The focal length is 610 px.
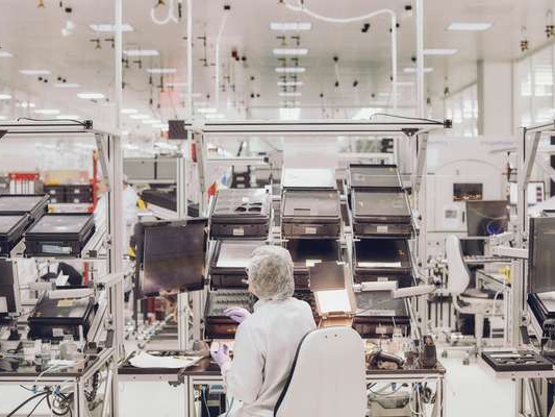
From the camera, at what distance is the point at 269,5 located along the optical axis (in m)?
8.42

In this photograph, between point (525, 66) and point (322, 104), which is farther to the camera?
point (322, 104)

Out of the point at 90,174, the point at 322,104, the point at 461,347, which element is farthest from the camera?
the point at 322,104

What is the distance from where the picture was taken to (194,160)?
5.17 m

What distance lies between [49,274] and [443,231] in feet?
14.0

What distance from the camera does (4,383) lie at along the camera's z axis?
3005mm

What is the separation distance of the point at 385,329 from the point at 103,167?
1.82 meters

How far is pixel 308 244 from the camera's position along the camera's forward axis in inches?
148

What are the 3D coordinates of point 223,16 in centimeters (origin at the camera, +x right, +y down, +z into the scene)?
(-78, -276, 885)

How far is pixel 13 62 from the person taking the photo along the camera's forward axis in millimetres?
12017

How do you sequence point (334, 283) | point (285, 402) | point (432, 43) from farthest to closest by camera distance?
point (432, 43) → point (334, 283) → point (285, 402)

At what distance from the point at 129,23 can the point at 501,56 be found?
6973mm

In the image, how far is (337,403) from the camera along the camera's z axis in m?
2.27

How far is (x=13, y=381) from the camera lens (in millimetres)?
3004

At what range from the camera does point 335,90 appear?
15.3m

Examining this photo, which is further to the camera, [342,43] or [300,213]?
[342,43]

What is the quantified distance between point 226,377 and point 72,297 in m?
1.20

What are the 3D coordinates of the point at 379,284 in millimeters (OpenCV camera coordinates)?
(552, 408, 3312)

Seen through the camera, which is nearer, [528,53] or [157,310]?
[157,310]

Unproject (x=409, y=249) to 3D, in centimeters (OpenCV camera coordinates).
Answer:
(80, 25, 368)

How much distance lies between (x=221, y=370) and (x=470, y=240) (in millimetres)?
4503

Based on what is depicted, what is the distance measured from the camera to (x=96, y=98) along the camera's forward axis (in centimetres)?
1607

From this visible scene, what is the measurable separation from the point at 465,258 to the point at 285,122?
10.3ft
